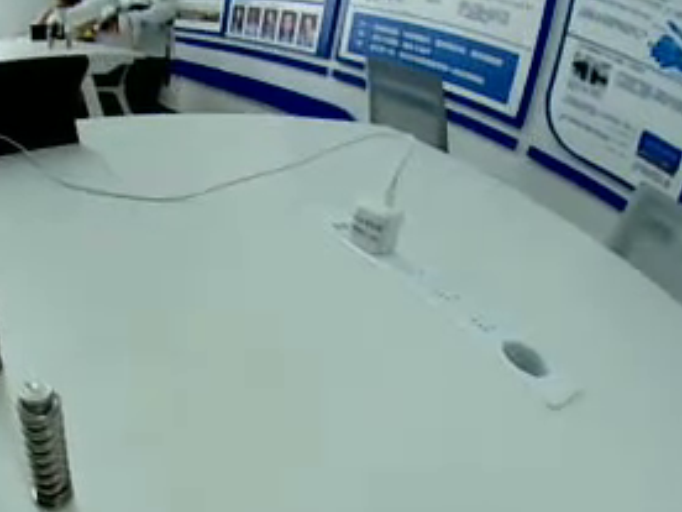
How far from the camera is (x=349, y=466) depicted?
0.750ft

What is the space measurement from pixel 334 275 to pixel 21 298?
0.748ft

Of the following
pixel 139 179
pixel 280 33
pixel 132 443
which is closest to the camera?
pixel 132 443

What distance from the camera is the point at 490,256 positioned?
22.36 inches

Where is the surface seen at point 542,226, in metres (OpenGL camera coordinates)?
(0.324, 0.064, -0.800)

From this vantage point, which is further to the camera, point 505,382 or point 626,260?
point 626,260

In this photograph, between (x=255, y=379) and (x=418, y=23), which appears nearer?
(x=255, y=379)

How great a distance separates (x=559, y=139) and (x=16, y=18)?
3.906m

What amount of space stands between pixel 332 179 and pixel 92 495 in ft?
1.731

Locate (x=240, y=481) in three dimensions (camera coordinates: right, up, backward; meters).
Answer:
(-0.041, -0.095, -0.202)

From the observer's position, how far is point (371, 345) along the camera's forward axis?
1.084 ft

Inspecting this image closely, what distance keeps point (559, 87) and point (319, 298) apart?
6.529 feet

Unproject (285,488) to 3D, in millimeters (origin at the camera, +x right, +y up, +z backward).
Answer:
(-22, -98, -205)

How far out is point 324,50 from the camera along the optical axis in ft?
9.388

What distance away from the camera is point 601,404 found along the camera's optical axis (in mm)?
360

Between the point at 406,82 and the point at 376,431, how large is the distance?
192.1 cm

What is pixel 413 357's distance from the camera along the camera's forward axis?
1.085 feet

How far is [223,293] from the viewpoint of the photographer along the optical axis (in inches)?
13.34

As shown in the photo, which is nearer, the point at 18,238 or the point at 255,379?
the point at 255,379

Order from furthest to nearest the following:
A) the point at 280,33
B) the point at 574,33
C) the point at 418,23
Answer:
the point at 280,33, the point at 418,23, the point at 574,33

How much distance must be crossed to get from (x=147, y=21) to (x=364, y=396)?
7.884ft

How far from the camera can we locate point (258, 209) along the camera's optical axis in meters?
0.496

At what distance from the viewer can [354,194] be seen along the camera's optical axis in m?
0.618
